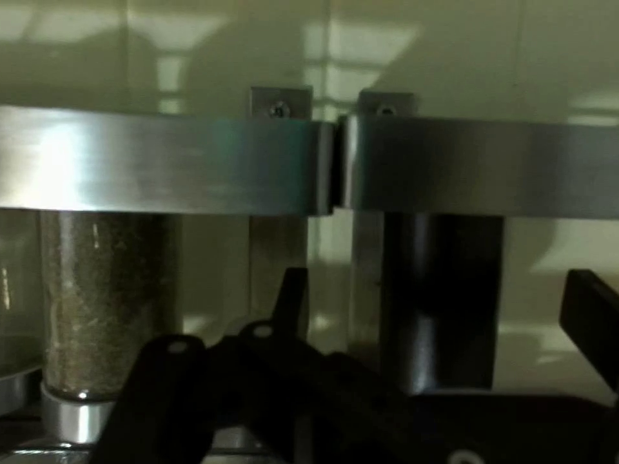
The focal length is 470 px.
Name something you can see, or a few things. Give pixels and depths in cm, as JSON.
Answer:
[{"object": "black container", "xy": [442, 309], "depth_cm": 14.8}, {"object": "shelf", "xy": [509, 168], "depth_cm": 12.3}]

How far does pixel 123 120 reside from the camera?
123mm

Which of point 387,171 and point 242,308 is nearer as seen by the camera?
point 387,171

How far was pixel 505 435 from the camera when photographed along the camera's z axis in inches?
3.23

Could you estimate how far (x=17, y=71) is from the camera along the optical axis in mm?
204

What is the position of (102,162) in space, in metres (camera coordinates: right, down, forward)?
(-0.053, -0.018, 0.125)

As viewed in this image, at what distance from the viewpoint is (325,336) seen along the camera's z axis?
222 mm

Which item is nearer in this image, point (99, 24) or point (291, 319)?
point (291, 319)

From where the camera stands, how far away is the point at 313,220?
212mm

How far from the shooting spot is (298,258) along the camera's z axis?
0.215m

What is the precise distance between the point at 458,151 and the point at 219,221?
0.400 feet

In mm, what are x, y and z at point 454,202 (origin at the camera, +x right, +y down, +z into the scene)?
(39, -8, 125)

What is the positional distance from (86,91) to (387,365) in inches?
6.47

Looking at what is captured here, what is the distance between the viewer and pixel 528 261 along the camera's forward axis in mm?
227

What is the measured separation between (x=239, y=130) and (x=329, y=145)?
23mm

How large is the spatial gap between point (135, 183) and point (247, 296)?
0.342 feet

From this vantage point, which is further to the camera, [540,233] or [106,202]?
[540,233]

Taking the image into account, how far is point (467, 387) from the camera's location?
0.152m
